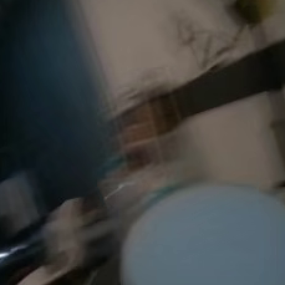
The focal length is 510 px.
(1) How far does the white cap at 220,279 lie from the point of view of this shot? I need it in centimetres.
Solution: 8.0 centimetres from the camera.
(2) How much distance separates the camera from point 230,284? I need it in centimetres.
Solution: I'd say 7.9 centimetres.
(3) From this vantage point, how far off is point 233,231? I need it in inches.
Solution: Maybe 3.4 inches.
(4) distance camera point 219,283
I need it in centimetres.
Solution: It's 7.9 centimetres away.
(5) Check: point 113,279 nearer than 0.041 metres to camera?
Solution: nope
